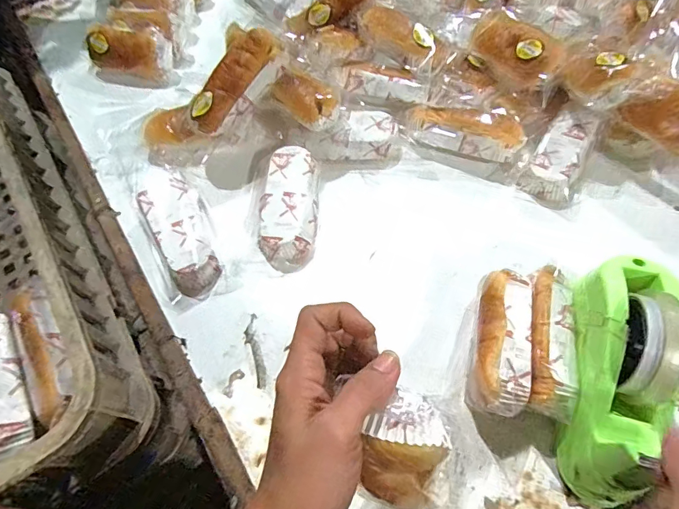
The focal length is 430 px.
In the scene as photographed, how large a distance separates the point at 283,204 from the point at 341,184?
0.10m

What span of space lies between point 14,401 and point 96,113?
42.0 centimetres

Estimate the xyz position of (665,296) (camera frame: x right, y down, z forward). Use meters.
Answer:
(0.264, 0.034, 0.340)

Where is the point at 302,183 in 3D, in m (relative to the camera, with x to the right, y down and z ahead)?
(-0.045, -0.086, 0.516)

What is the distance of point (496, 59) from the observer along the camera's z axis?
1.881ft

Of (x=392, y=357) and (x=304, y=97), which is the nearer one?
(x=392, y=357)

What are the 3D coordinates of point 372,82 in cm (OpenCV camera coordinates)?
(4.5, -23.0, 57.0)

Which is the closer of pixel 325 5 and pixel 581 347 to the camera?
pixel 581 347

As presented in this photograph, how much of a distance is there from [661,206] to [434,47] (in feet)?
1.16

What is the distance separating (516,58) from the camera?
21.68 inches

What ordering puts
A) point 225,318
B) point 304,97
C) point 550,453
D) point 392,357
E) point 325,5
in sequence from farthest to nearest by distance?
point 325,5 → point 304,97 → point 225,318 → point 550,453 → point 392,357

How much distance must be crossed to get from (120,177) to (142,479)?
0.38 metres

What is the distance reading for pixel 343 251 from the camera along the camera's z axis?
514mm

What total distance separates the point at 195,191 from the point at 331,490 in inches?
16.76

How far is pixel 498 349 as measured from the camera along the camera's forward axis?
38.4cm

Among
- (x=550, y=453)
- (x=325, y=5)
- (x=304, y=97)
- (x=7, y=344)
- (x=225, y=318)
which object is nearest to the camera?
(x=7, y=344)

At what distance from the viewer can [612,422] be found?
343mm

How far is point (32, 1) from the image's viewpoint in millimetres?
868

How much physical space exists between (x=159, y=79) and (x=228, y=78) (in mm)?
238

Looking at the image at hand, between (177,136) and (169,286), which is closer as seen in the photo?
(169,286)

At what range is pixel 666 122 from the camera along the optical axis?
1.599ft

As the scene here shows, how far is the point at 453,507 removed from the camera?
383mm

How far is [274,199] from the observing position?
50.5 centimetres
